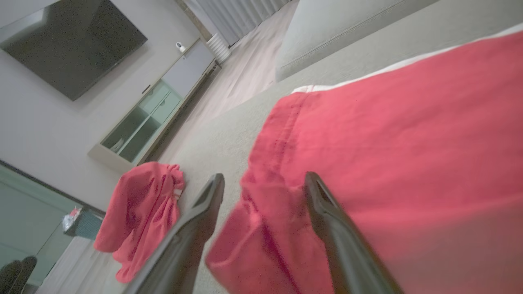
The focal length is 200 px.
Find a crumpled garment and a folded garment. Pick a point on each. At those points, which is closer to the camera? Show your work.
Crumpled garment: pixel (139, 204), depth ~ 26.7 cm
Folded garment: pixel (388, 142), depth ~ 9.5 cm
Compare the depths: 9.5 < 26.7
Closer to the camera: folded garment
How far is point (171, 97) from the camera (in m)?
2.26
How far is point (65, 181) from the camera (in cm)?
169.1
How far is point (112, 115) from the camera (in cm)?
206.7
